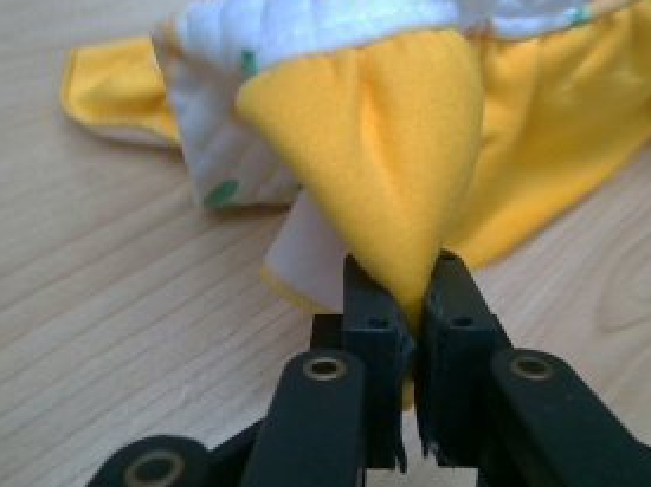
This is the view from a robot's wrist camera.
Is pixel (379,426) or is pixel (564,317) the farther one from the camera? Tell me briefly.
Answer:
pixel (564,317)
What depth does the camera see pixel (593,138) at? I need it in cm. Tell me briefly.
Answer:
The camera is 18.4 centimeters from pixel (593,138).
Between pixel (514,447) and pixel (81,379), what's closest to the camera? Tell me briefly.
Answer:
It's pixel (514,447).
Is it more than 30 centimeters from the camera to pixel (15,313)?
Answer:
nope
